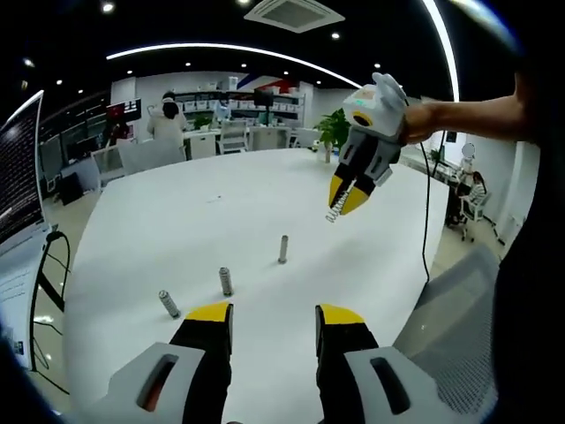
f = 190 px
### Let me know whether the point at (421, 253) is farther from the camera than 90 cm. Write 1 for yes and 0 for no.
0

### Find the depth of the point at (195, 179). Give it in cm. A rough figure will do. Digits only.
71

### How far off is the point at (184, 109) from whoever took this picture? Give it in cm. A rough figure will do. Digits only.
410

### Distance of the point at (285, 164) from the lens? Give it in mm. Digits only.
965

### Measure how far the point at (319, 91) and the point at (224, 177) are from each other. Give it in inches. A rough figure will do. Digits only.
290

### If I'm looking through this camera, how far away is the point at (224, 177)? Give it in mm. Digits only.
732

